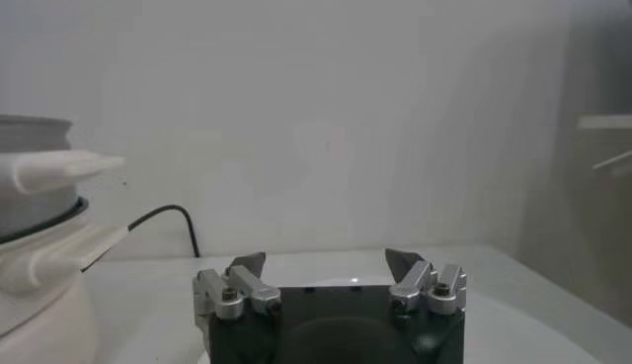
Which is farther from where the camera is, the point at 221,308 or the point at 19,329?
the point at 19,329

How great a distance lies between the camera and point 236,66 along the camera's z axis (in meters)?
0.50

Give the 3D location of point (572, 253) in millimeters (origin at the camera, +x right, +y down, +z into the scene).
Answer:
(476, 123, 603)

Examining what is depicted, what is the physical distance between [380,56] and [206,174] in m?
0.34

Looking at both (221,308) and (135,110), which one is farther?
(135,110)

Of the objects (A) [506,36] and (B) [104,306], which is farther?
(A) [506,36]

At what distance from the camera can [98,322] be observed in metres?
0.37

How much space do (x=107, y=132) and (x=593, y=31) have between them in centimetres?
81.1

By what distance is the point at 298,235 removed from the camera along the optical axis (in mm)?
560

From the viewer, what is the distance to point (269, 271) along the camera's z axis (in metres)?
0.49

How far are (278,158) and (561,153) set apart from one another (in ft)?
1.62

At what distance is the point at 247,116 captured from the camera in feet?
1.70

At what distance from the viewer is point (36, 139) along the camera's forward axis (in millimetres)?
224

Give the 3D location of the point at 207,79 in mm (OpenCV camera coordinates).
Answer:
(-172, -168, 505)

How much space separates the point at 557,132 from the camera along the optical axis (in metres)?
0.56

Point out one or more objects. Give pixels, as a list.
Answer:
- dark cable (172, 207)

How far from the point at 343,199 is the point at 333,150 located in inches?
3.30

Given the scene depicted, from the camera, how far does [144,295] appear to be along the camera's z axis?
429mm
